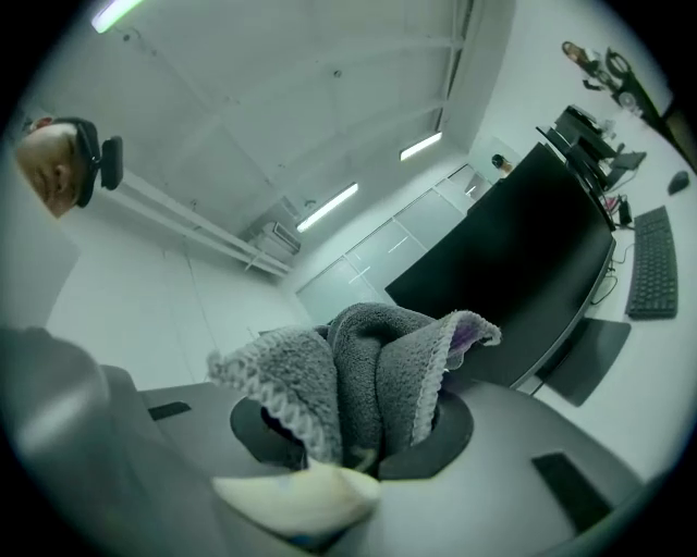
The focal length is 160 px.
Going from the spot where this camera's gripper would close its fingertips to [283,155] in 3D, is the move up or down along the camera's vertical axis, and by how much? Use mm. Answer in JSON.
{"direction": "up", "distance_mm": 1901}

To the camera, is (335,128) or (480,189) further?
(480,189)

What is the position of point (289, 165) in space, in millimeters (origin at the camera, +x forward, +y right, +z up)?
(2290, -957, 1793)

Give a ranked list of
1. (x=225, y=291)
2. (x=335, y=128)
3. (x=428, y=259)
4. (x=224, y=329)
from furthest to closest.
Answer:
(x=335, y=128), (x=225, y=291), (x=224, y=329), (x=428, y=259)

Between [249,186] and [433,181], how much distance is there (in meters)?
3.664

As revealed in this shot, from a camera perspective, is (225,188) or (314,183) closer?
(225,188)

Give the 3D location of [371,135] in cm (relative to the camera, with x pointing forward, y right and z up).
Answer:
(264.7, 46.0, 278.5)

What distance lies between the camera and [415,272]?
28.9cm

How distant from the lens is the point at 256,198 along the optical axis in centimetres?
237.1

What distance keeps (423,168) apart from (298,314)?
426.7 cm

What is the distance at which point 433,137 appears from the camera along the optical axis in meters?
2.458

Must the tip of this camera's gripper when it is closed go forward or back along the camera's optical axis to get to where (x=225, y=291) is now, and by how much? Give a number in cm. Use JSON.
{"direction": "forward", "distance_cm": 167.6}

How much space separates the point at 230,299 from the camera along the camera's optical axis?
1.759m

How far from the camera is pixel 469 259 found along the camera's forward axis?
260mm

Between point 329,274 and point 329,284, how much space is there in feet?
0.622

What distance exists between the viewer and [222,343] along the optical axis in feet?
4.098

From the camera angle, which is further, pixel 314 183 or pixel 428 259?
pixel 314 183

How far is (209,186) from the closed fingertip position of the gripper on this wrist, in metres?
2.788

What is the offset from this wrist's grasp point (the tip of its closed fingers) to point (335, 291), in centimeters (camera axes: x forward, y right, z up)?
(290.8, -22.3, -21.0)

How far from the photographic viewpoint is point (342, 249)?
125.04 inches

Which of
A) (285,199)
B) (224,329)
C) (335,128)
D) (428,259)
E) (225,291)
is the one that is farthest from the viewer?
(285,199)

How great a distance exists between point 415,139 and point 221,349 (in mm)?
5441

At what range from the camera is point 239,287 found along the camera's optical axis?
208.3 cm

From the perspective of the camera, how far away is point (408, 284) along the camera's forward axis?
0.290 m

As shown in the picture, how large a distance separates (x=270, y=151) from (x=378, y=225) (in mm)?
2255

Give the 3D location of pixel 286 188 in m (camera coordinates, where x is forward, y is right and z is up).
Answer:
(2.619, -1.086, 1.558)

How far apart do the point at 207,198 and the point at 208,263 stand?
0.961m
